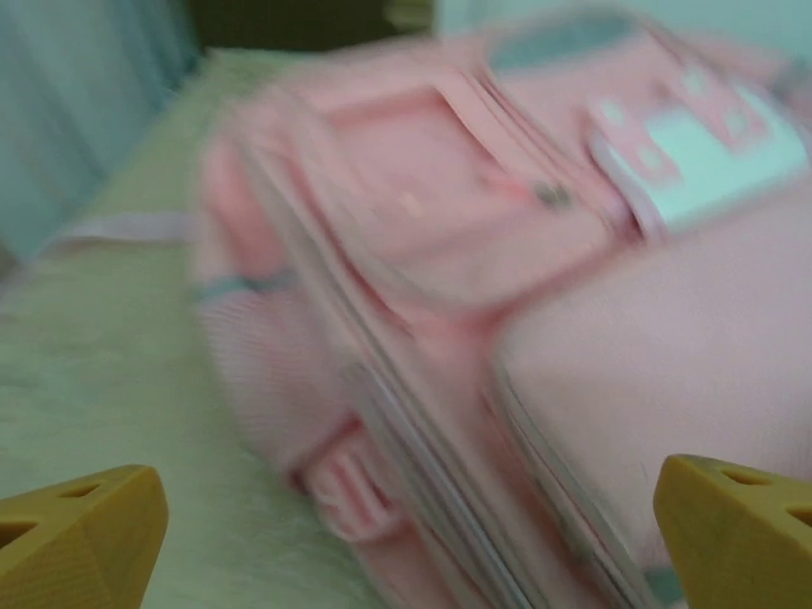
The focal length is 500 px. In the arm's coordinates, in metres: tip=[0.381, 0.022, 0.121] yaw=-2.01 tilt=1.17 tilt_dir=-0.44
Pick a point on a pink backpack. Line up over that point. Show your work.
Pink backpack: at (503, 259)
Where the gripper would land: (411, 587)
Offset right in the image ≈ 0.037 m
Offset up in the image ≈ 0.110 m
Image right, in the arm's axes = (cos(yaw), sin(yaw)) = (cos(-2.01), sin(-2.01)) = (-0.425, -0.905)
Image up, in the arm's axes = (-sin(yaw), cos(yaw)) = (0.905, -0.425)
Move = offset right × image right + offset up × image up = 0.037 × (-0.425, -0.905) + 0.110 × (0.905, -0.425) = (0.084, -0.080) m
Target = tip + move = (0.381, 0.022) + (0.084, -0.080) = (0.465, -0.058) m
Length of the move = √(0.084² + (-0.080)²) = 0.116 m
Lined up already (within 0.02 m)? 0.116 ≥ 0.02, so no
